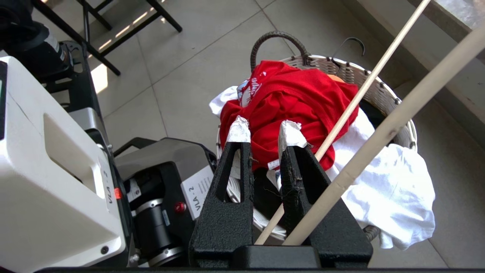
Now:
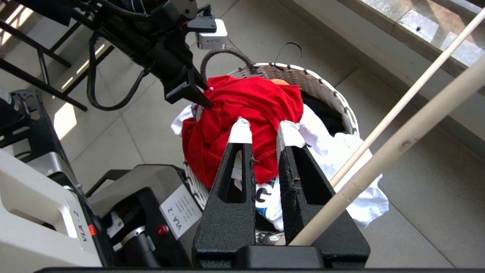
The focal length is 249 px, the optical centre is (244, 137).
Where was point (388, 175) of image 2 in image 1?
hidden
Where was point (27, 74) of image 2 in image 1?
[70, 28]
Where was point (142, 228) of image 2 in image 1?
[159, 201]
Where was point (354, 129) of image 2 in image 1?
[412, 143]
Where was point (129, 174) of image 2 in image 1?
[154, 146]
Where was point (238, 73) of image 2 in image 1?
[289, 62]
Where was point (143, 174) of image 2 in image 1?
[168, 148]
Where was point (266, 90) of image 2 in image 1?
[322, 86]
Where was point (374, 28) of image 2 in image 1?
[447, 39]
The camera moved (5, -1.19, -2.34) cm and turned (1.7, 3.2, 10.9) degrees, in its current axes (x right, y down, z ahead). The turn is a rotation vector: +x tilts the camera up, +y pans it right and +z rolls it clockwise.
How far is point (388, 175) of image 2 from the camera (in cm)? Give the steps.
In image 1: hidden, so can't triangulate
Depth ≈ 68.2 cm
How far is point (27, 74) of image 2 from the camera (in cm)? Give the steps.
In image 1: (70, 28)
Lens distortion: small
Corrected for the turn = (70, 28) rotated by (-1.7, -3.2, -10.9) degrees = (33, 69)
Parallax in x = 33 - 27 = 6 px, too small to triangulate
Depth ≈ 103.2 cm
